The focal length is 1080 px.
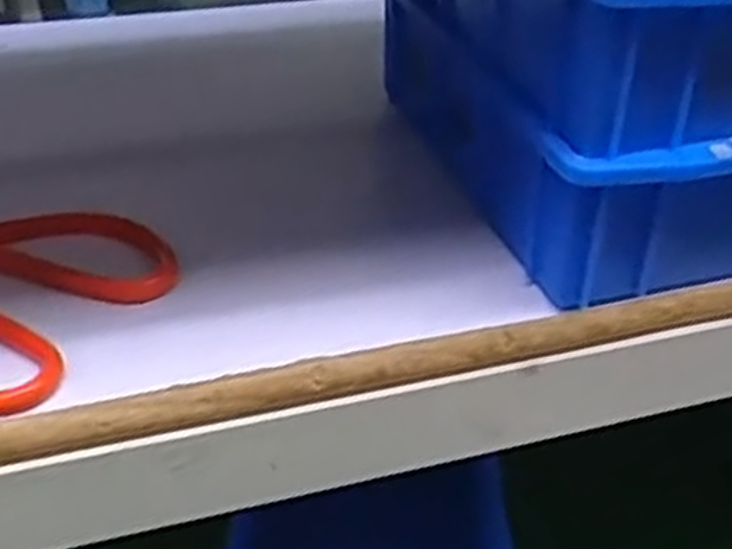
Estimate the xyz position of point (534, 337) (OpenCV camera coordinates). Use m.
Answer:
(0.058, 0.022, 0.370)

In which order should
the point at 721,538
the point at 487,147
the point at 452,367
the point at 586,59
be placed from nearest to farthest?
the point at 586,59
the point at 452,367
the point at 487,147
the point at 721,538

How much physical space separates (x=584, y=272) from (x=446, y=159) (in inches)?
4.03

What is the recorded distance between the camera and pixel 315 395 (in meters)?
0.35

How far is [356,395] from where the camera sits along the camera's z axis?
35.9 cm

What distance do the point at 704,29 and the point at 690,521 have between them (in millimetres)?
408

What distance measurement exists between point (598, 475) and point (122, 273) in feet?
1.28

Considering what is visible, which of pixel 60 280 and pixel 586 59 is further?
pixel 60 280

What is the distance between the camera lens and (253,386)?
13.52 inches

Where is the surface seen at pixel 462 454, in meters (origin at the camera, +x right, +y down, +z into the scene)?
(0.035, 0.064, 0.391)

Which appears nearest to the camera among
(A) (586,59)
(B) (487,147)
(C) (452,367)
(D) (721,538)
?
(A) (586,59)

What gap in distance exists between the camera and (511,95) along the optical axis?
37.4 cm

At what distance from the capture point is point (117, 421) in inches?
13.14

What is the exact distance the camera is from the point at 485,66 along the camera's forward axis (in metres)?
0.39

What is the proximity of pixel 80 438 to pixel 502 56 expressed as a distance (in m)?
0.19

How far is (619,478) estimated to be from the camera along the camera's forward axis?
664 mm

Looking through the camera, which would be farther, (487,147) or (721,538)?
(721,538)

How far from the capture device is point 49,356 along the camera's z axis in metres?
0.34

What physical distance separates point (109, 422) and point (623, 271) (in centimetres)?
17.7

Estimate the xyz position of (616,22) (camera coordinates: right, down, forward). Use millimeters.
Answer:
(73, -73, 309)

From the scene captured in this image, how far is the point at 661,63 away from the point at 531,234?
3.20 inches

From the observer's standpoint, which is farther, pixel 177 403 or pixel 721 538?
pixel 721 538

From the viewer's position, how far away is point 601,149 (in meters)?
0.34
